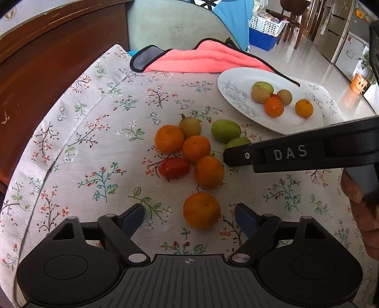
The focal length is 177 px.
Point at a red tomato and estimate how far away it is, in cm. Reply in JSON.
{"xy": [174, 167], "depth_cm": 17.3}
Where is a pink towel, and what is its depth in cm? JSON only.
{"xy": [208, 59], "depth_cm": 31.2}
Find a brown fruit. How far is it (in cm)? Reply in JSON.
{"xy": [190, 127], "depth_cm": 19.9}
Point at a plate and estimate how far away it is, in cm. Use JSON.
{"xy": [296, 123], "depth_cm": 24.4}
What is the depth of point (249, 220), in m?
0.111
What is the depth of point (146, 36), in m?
0.374
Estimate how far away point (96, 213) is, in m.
0.155
